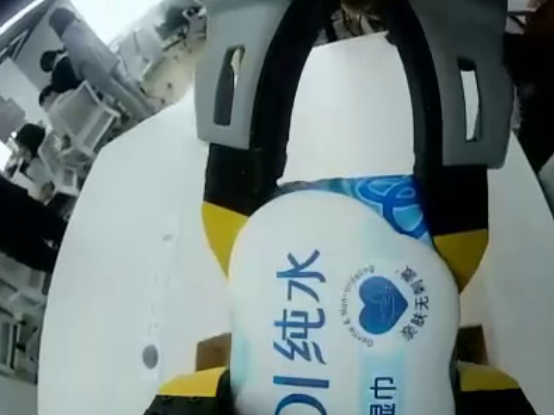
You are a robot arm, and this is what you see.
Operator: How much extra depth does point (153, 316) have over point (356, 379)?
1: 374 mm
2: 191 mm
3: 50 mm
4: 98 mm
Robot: 1
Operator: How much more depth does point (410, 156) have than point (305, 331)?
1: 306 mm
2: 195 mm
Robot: 1
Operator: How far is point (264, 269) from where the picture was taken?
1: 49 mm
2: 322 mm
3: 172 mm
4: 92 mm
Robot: 4
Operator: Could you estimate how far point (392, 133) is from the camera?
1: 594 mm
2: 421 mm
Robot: 2
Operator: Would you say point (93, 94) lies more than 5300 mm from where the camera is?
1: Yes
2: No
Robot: 2
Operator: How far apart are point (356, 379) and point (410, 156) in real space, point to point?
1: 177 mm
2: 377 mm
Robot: 2
